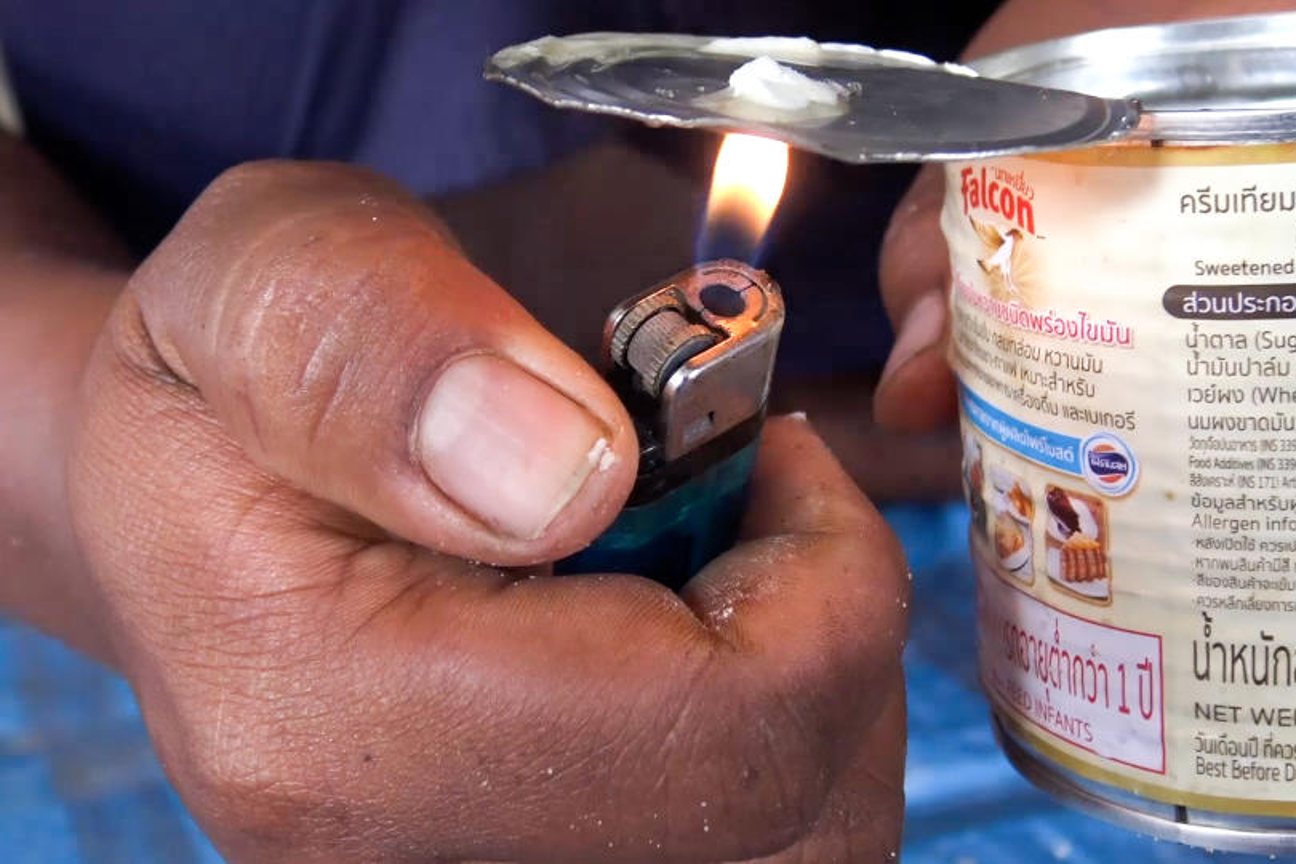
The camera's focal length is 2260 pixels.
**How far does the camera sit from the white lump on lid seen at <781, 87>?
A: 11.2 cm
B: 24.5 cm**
B

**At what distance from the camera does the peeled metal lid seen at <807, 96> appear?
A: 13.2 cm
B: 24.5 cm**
B

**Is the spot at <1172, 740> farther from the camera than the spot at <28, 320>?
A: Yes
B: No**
B

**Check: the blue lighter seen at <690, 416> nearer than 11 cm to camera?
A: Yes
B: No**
B

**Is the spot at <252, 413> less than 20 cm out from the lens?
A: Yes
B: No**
B

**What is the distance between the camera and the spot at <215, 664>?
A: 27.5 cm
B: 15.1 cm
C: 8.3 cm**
A

